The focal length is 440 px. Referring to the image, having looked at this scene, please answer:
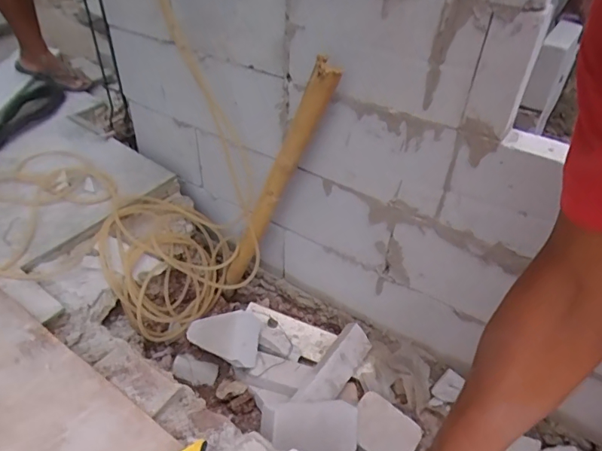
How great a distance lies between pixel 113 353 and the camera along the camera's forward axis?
821mm

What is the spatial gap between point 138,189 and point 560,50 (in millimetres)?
1182

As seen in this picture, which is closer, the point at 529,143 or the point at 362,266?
the point at 529,143

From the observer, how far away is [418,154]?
32.43 inches

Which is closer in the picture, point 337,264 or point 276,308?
point 337,264

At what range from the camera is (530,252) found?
79.0 cm

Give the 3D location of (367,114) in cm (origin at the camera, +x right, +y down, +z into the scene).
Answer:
(12.4, -20.7, 82.9)

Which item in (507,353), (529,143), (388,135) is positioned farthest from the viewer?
(388,135)

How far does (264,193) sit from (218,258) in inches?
16.70

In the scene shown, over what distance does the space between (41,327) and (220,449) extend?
0.388 metres

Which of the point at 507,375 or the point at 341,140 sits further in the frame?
the point at 341,140

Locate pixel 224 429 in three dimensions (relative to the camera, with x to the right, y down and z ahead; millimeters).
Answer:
(-133, 356, 767)

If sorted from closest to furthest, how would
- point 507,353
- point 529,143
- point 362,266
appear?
point 507,353, point 529,143, point 362,266

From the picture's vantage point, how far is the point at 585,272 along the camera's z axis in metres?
0.356

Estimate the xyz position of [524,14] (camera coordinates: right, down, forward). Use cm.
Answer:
(31.2, -29.5, 62.0)

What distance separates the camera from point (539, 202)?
748 millimetres

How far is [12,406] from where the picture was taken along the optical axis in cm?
69.7

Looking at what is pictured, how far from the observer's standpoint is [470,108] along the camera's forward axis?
0.728 meters

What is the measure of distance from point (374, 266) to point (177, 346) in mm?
526

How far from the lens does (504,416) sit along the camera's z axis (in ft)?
1.397

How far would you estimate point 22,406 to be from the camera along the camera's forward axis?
699 mm

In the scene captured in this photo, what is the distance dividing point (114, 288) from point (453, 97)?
79.1 centimetres

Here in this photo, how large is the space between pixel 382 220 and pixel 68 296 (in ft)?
2.199
